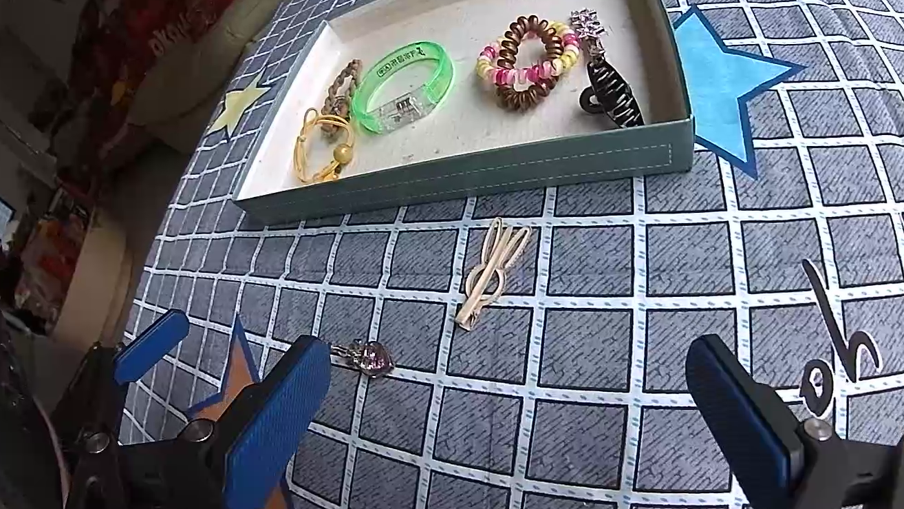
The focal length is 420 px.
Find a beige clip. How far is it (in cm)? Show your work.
Pixel: (492, 268)
Opposite edges: (464, 329), (512, 226)
Apparent size = √((512 - 464)² + (329 - 226)²) = 114 px
True size ≈ 5.4 cm
Depth = focal length × true size / apparent size = 420 × 5.4 / 114 = 19.9 cm
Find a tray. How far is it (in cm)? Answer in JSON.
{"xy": [484, 172], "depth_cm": 20.1}
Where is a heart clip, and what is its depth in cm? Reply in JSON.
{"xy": [372, 358], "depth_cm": 19.1}
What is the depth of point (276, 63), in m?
0.435
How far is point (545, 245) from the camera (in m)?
0.194
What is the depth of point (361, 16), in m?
0.347
